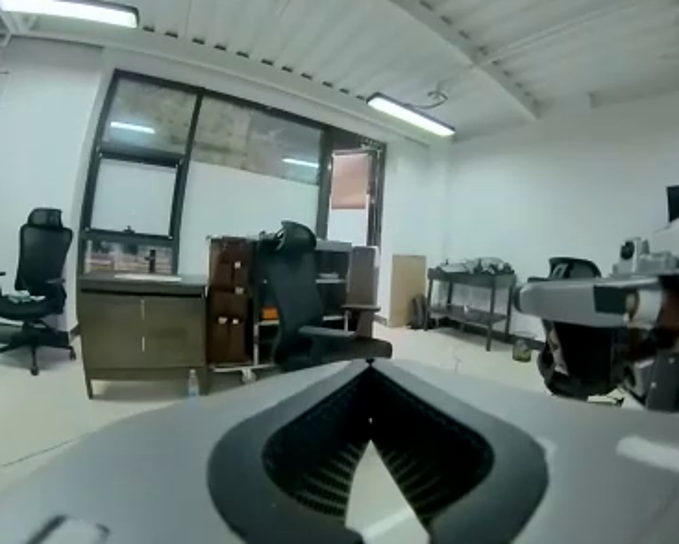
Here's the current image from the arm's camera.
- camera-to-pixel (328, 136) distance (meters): 3.37
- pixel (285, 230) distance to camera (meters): 1.41
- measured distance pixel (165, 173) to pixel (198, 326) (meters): 1.78
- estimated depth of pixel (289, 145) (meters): 3.17
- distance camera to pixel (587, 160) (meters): 2.06
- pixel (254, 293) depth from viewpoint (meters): 1.91
